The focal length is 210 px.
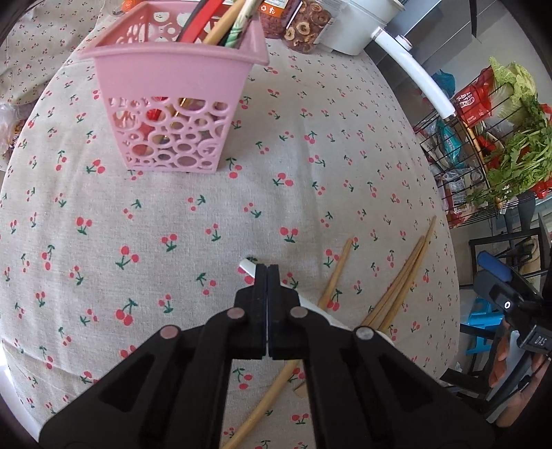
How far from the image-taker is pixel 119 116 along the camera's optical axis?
0.080 metres

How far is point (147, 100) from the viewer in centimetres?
7.5

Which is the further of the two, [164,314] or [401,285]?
[401,285]

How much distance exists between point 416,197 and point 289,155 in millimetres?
206

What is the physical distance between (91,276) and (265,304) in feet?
0.372

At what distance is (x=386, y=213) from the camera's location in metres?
0.208

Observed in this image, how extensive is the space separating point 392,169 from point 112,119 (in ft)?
0.967

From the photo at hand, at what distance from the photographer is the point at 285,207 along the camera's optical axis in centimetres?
16.4

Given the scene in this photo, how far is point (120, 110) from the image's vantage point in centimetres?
7.5

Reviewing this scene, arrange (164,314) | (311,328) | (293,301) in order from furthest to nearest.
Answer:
1. (164,314)
2. (293,301)
3. (311,328)

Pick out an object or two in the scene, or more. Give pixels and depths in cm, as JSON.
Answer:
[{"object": "tablecloth", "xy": [173, 214], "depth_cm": 13.2}, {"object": "pink basket", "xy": [173, 90], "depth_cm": 7.4}]

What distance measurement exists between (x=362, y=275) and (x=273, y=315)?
0.415 ft

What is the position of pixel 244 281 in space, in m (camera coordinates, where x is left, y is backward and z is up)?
(0.015, -0.136, -0.043)

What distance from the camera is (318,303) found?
14.7 centimetres

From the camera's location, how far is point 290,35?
237 millimetres

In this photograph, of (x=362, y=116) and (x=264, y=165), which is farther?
(x=362, y=116)

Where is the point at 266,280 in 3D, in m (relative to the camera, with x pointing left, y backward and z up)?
(0.000, -0.099, -0.030)

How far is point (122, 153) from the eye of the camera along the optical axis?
10.8 centimetres
